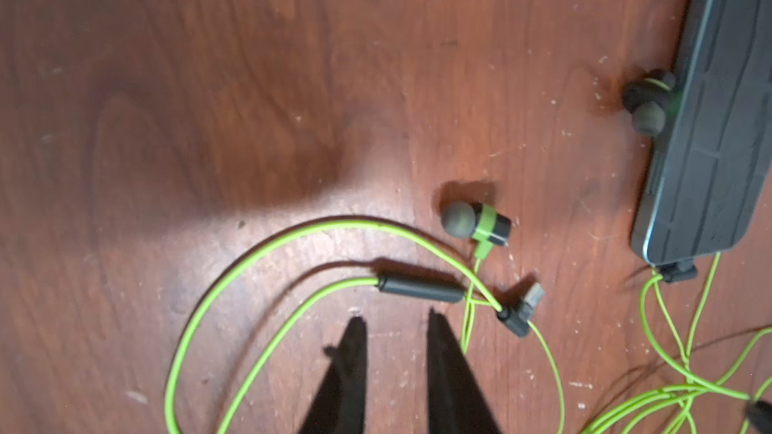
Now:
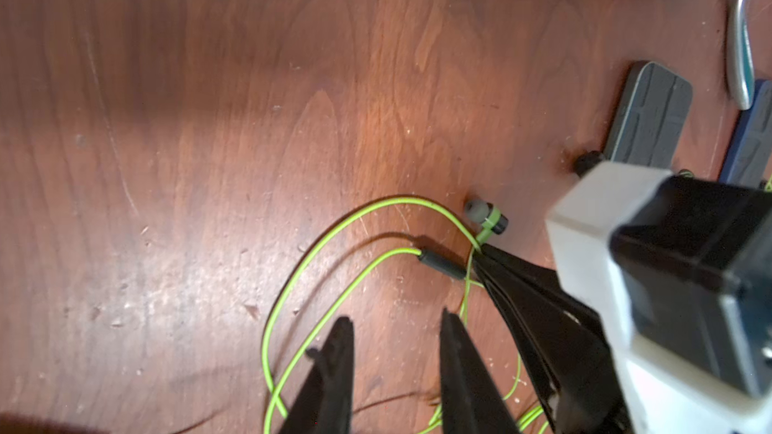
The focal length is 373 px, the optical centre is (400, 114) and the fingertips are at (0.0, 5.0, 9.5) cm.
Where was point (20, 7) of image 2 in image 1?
out of view
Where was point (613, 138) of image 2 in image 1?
[690, 41]
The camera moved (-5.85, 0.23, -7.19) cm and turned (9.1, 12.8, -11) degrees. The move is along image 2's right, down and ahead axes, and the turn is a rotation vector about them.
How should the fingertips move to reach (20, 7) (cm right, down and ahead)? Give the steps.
Same point in image 1: out of view, so can't triangulate
Estimated depth ≈ 10.4 cm
Right of the camera ≈ -10.6 cm
Down from the camera ≈ -2.8 cm
From the fingertips = (right, down, depth) - fingertips = (-10.6, -2.8, 10.4) - (0.0, 5.0, 9.5) = (-10.6, -7.8, 0.9) cm
Between the fingers? no
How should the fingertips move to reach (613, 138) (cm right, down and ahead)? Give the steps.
Same point in image 1: (690, 41)
Lens distortion: small
With the camera's turn undone = (690, 41) rotated by (-9.1, -12.8, 11) degrees = (575, 148)
Disparity in x = 575 - 613 = -38 px
Pixels from centre = 575 - 400 = 175 px
Depth = (focal length * move right - pixels from centre * move ahead) / disparity = (373 * (-5.85) - 175 * (-7.19)) / (-38) = (-2182.05 - (-1258.25)) / (-38) = -923.8 / (-38) = 24.3 cm
Right of the camera = (x - centre x) * depth / focal length = (613 - 400) * 24.3 / 373 = 13.9 cm
Down from the camera = (y - centre y) * depth / focal length = (138 - 114) * 24.3 / 373 = 1.6 cm
From the fingertips = (right, down, depth) - fingertips = (13.9, 1.6, 24.3) - (0.0, 5.0, 9.5) = (13.9, -3.4, 14.8) cm
Between the fingers? no
